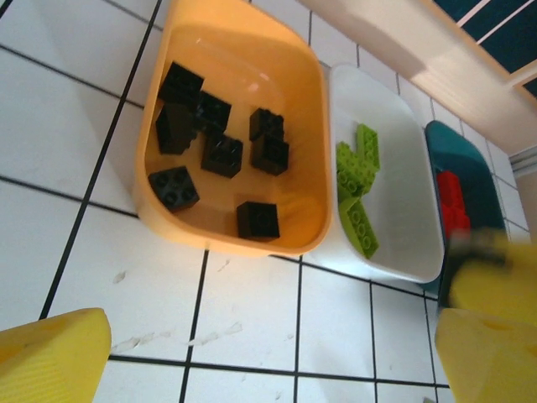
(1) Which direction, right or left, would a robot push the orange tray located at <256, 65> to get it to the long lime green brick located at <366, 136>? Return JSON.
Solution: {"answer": "right"}
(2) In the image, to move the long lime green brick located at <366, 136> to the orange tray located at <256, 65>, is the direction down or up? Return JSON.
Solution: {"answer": "up"}
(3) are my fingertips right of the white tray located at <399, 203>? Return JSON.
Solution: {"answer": false}
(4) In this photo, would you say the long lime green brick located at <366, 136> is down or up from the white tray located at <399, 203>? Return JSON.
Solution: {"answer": "up"}
